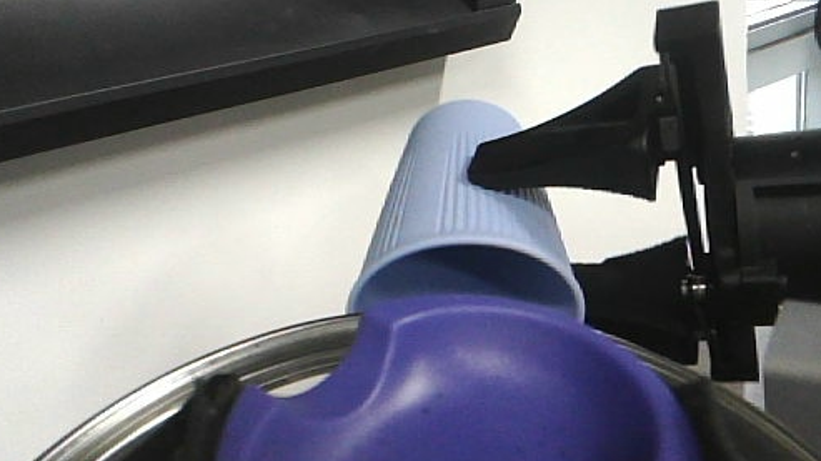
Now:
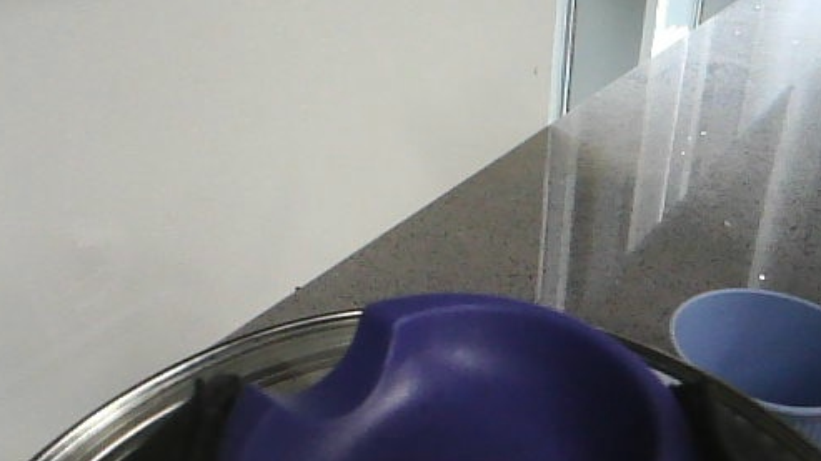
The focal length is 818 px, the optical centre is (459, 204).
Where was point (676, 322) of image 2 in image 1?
hidden
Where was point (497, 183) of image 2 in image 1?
hidden
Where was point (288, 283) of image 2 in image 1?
hidden
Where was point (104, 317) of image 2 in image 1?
hidden
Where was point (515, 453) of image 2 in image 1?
moved
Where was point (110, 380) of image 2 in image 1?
hidden
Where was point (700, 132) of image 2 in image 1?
out of view
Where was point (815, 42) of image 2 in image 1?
out of view
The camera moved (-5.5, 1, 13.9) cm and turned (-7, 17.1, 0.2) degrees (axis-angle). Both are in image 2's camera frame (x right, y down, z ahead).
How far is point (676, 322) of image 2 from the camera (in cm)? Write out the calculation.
Match in image 1: hidden, so can't triangulate
Depth by eye ≈ 36.2 cm
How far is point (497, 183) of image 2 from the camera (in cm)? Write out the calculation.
Match in image 1: hidden, so can't triangulate
Depth by eye ≈ 70.7 cm
